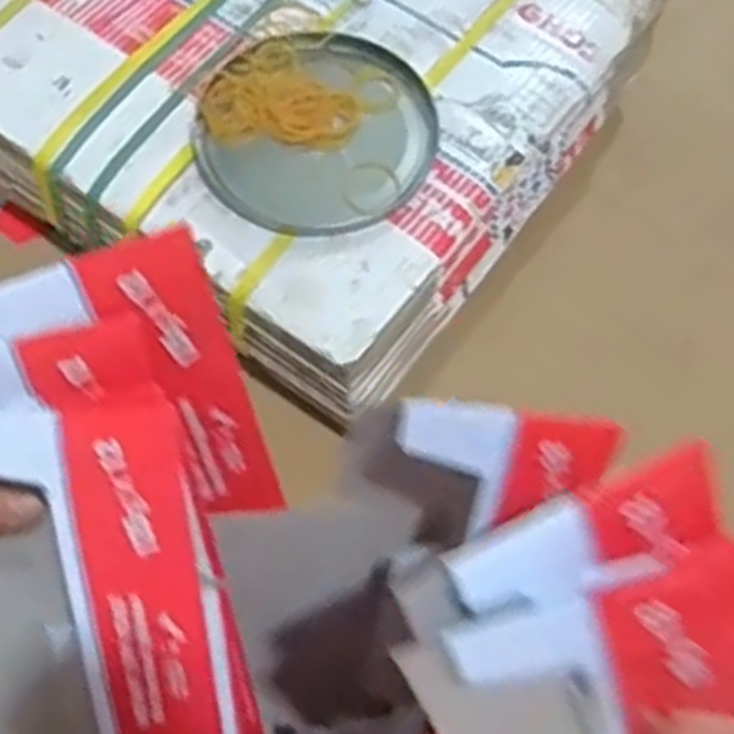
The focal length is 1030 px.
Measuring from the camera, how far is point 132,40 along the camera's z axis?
0.764 metres

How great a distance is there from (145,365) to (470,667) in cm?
16.2

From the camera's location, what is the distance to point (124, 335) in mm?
381

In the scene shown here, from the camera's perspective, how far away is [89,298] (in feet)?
1.227

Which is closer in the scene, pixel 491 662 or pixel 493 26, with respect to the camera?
pixel 491 662

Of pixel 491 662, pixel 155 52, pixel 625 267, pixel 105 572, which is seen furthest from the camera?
pixel 625 267

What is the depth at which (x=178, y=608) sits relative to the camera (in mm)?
423

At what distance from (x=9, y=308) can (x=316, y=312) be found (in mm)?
317

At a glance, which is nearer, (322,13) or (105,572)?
(105,572)

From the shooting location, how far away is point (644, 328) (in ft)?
2.822

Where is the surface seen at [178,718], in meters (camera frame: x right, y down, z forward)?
(-0.084, 0.156, 0.455)

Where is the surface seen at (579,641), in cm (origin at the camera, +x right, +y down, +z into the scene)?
(6.7, 8.7, 32.7)

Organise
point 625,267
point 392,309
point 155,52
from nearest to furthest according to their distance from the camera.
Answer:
1. point 392,309
2. point 155,52
3. point 625,267

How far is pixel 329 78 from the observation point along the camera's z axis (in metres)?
0.741

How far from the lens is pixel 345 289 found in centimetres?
67.5

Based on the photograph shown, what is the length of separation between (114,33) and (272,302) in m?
0.258

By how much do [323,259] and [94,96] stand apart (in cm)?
21.5

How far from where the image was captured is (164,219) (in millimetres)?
704

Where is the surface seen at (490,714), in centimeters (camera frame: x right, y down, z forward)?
(4.4, 12.5, 37.0)

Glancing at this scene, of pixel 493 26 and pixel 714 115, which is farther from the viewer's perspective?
pixel 714 115

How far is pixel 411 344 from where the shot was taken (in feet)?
2.434

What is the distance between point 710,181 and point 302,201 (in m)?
0.398

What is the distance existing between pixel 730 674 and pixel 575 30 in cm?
56.4
